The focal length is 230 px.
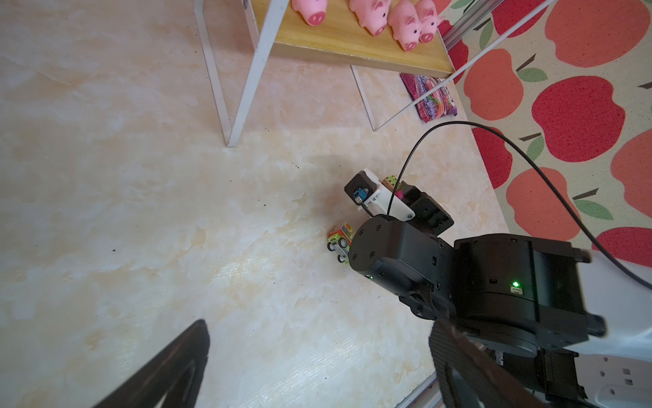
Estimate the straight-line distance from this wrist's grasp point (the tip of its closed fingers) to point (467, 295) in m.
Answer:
0.165

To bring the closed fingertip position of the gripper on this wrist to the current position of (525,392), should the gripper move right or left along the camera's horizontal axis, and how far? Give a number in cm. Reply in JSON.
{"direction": "right", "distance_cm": 5.4}

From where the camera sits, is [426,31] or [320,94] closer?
[426,31]

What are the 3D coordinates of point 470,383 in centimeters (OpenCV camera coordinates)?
(4.7, 5.4, 7.2)

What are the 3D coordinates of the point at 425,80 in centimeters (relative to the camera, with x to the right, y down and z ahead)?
(25.4, -26.8, 55.3)

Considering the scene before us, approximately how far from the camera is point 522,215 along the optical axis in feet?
2.120

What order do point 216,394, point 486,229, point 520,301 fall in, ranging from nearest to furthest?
point 520,301 → point 216,394 → point 486,229

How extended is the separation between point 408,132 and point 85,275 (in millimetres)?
552

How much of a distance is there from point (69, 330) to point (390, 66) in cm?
39.2

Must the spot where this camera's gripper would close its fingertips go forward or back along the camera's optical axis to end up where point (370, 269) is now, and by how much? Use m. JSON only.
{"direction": "forward", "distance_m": 0.118}

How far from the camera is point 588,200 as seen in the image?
1.765 feet

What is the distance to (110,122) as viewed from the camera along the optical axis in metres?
0.250

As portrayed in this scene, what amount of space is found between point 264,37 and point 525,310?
0.872 ft

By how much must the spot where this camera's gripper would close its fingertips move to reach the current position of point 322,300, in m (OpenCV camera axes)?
(0.002, 0.079, 0.219)

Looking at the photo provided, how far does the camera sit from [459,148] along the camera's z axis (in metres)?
0.606

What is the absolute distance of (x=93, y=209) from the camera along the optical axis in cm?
22.4

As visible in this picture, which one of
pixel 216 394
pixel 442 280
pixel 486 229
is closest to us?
pixel 442 280

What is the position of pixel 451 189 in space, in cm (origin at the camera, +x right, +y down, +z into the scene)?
(30.6, -2.0, 53.6)

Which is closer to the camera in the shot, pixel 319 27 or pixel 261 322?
pixel 319 27

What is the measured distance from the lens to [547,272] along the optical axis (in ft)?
0.565

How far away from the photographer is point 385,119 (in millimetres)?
487

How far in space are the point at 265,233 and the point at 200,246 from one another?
0.075 m

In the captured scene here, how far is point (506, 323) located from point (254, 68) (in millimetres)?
275

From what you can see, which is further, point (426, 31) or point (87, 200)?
point (426, 31)

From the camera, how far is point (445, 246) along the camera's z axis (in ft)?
0.739

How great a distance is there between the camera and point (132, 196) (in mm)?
243

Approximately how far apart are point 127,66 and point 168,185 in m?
0.146
